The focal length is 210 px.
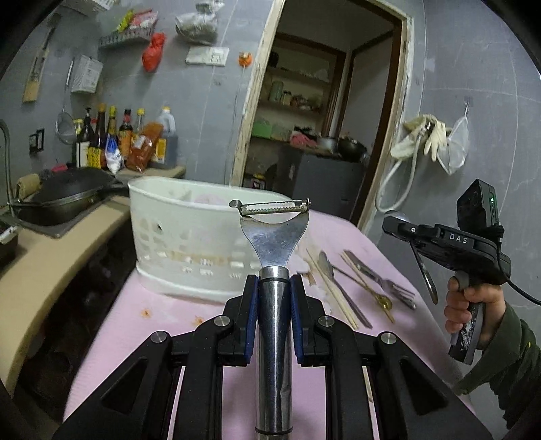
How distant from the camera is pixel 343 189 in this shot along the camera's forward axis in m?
1.362

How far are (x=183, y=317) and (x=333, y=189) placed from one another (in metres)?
1.307

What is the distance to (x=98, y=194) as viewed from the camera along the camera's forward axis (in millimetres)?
371

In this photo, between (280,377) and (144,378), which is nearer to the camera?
(144,378)

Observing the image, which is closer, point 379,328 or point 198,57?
point 379,328

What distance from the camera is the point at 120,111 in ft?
2.095

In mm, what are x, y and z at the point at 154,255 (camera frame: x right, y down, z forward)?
(-131, 30, 205)

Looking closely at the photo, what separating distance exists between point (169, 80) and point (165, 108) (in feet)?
0.497

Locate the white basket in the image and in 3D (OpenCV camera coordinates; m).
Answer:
[189,244], at (-0.082, 0.016, 0.196)

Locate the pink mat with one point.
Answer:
(140, 336)

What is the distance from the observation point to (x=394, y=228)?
218mm

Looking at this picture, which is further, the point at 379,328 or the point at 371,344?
the point at 379,328

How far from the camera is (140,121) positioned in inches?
26.34

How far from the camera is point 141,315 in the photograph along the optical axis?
0.186 meters

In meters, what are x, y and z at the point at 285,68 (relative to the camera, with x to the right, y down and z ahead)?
(0.143, -1.665, 1.687)

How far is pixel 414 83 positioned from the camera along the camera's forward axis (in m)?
0.700

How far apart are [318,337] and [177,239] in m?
0.168

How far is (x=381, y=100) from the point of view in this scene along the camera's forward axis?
111.1 cm

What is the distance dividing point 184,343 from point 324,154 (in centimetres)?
134.8
